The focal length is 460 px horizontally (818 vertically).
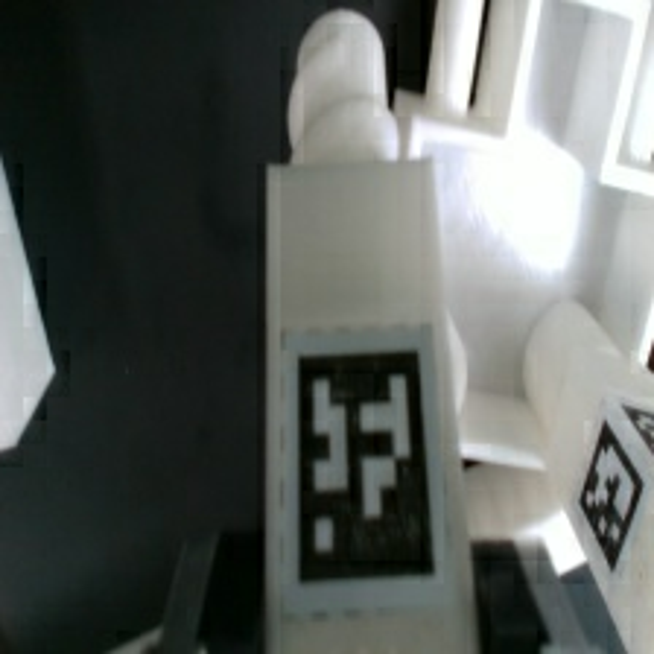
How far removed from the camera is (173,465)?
205 millimetres

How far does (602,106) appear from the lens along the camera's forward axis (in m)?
0.158

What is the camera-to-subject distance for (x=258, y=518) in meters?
0.215

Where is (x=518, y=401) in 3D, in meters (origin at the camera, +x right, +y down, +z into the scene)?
(0.083, 0.020, 0.205)

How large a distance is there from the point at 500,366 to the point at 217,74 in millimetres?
136

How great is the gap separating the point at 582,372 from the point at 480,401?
4.2 cm

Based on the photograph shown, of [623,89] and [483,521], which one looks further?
[483,521]

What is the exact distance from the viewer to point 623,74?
0.487ft

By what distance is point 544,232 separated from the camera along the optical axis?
0.626ft

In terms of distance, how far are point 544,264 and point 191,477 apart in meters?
0.162

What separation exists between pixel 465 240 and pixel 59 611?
210 mm

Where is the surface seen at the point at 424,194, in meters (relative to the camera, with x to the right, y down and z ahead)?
(0.017, -0.013, 0.083)

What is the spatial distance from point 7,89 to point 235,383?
0.334ft

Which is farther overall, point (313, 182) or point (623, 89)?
point (623, 89)

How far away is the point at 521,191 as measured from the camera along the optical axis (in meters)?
0.186

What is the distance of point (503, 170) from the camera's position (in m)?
0.183

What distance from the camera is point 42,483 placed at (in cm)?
20.2

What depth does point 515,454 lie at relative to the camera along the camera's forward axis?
7.23 inches

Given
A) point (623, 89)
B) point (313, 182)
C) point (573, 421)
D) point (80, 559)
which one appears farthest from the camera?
point (80, 559)

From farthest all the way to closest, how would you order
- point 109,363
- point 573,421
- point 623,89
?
point 109,363 > point 573,421 > point 623,89

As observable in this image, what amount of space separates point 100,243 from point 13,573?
0.350 feet

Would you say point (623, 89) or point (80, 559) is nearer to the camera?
point (623, 89)

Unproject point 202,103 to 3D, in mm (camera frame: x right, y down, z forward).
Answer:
(-47, -45, 169)
